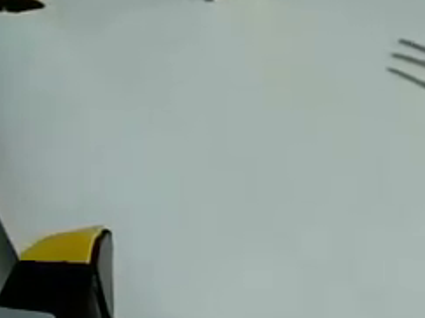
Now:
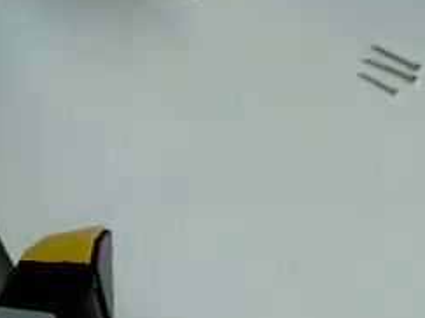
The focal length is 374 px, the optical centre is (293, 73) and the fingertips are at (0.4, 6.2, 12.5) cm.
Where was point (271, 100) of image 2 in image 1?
[298, 103]
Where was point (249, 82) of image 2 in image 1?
[273, 86]
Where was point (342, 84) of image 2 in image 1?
[370, 81]
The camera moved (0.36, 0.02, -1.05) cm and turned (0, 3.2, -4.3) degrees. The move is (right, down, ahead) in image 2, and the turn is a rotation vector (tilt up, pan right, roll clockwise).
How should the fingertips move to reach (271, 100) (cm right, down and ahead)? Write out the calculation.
In image 1: (298, 103)
Lens distortion: small
With the camera's turn undone = (298, 103) rotated by (0, -3.2, 4.3) degrees = (275, 103)
Disparity in x = 275 - 271 = 4 px, too small to triangulate
Depth by eye ≈ 29.2 cm
Right of the camera = (x - centre x) * depth / focal length = (271 - 293) * 29.2 / 374 = -1.7 cm
Down from the camera = (y - centre y) * depth / focal length = (100 - 73) * 29.2 / 374 = 2.1 cm
Offset = (right, down, depth) - fingertips = (-1.7, 2.1, 29.2) - (0.4, 6.2, 12.5) = (-2.1, -4.1, 16.7) cm
Would closing now pinch that exact spot? no
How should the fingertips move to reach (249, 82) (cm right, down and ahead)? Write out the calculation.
In image 1: (273, 86)
Lens distortion: small
With the camera's turn undone = (273, 86) rotated by (0, -3.2, 4.3) degrees = (251, 84)
Disparity in x = 251 - 249 = 2 px, too small to triangulate
Depth by eye ≈ 30.7 cm
Right of the camera = (x - centre x) * depth / focal length = (249 - 293) * 30.7 / 374 = -3.6 cm
Down from the camera = (y - centre y) * depth / focal length = (82 - 73) * 30.7 / 374 = 0.7 cm
Offset = (right, down, depth) - fingertips = (-3.6, 0.7, 30.7) - (0.4, 6.2, 12.5) = (-4.0, -5.5, 18.2) cm
Would closing now pinch that exact spot? no
